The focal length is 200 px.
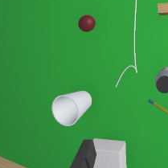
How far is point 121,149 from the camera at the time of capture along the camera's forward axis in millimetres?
480

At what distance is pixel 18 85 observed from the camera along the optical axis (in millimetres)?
653

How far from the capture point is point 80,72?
543mm

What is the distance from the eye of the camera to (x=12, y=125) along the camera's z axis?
2.313ft

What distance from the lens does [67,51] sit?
55.1 cm

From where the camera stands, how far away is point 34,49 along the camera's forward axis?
599 millimetres

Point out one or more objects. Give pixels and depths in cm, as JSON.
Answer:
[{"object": "ball", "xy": [87, 23], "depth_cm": 46.9}, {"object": "block", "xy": [164, 9], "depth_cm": 39.3}, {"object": "cup", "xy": [68, 108], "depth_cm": 52.9}, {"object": "bottle", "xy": [166, 81], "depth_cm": 32.4}]
